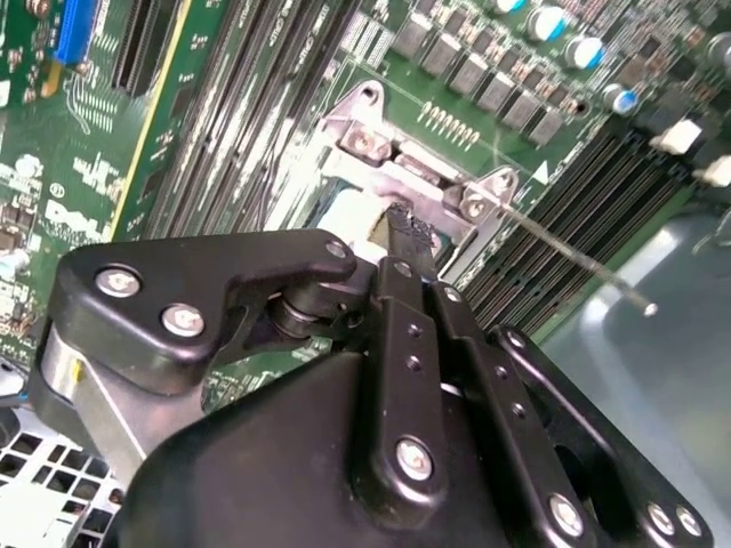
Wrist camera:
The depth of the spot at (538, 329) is 19.3cm.
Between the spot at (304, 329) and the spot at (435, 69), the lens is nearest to the spot at (304, 329).
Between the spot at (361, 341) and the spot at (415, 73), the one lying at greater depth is the spot at (415, 73).
